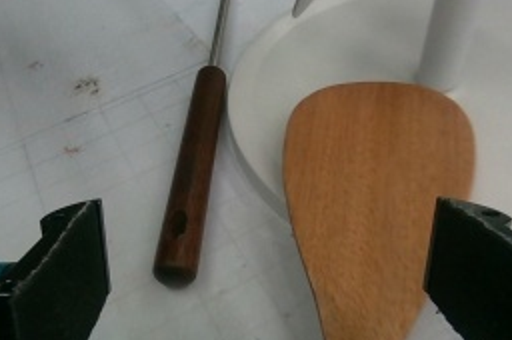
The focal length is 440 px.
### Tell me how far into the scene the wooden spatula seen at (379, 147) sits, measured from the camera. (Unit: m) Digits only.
0.179

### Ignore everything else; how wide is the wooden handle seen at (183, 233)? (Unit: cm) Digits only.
1.6

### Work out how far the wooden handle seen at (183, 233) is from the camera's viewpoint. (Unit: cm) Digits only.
17.5

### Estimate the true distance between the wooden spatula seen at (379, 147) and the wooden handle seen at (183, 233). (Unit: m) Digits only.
0.088

